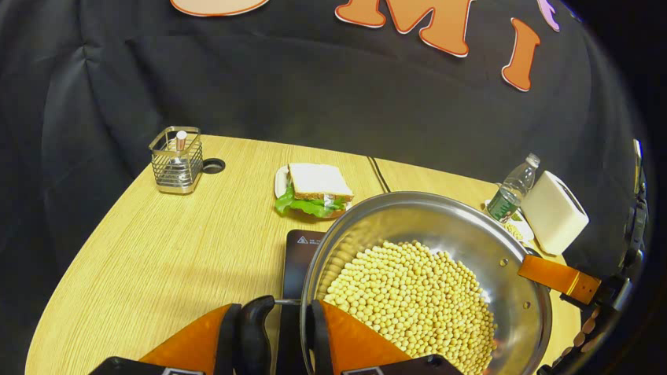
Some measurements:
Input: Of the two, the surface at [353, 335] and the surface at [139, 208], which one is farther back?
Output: surface at [139, 208]
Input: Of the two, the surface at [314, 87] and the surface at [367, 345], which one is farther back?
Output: surface at [314, 87]
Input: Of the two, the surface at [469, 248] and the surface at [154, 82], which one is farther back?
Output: surface at [154, 82]
